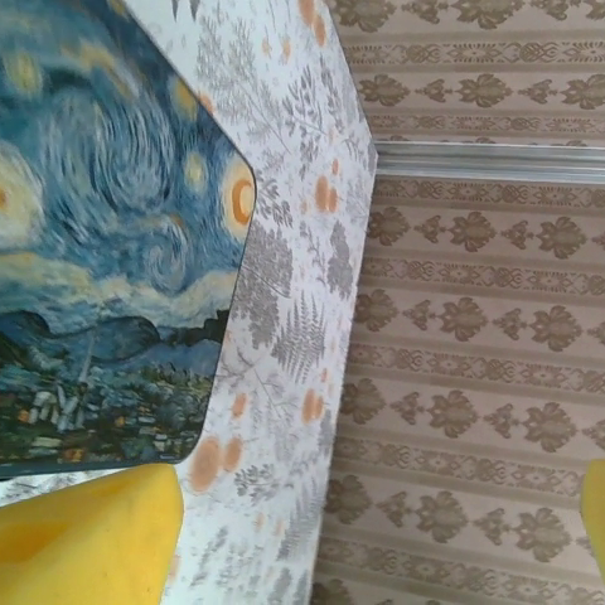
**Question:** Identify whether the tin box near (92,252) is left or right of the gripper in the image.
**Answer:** left

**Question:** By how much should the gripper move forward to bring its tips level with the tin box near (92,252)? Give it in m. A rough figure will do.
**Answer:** 0.06

